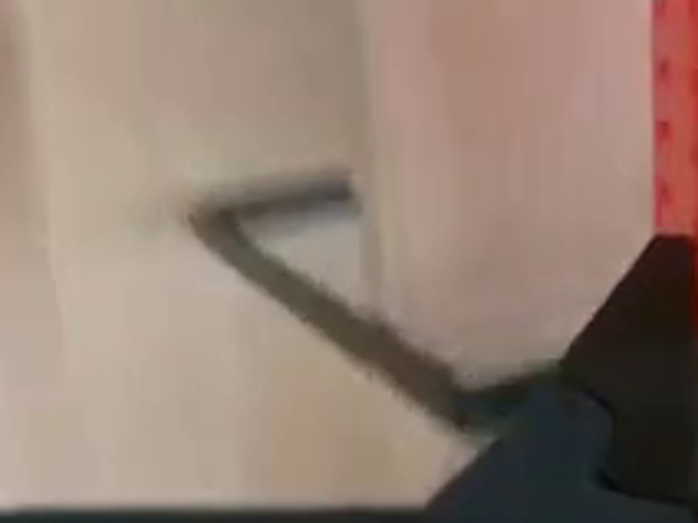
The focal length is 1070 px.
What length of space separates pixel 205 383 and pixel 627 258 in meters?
0.166

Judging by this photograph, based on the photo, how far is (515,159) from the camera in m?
0.386

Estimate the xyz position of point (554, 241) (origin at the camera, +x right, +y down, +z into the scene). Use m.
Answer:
(0.078, -0.007, 0.399)

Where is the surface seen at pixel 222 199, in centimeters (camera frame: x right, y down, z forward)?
(-3.7, -2.0, 34.7)

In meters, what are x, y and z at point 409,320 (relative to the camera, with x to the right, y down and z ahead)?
(0.023, 0.020, 0.381)

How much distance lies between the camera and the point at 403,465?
1.282ft

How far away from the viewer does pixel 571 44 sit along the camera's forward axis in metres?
0.385

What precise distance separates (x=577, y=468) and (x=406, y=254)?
312 millimetres

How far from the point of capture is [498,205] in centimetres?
38.6

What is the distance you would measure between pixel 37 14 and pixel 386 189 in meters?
0.120

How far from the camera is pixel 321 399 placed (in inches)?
14.69

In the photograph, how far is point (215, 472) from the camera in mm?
364

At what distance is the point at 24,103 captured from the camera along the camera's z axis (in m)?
0.320

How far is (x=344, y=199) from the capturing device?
0.363 m

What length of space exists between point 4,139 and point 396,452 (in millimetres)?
165

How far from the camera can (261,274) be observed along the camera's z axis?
1.172ft
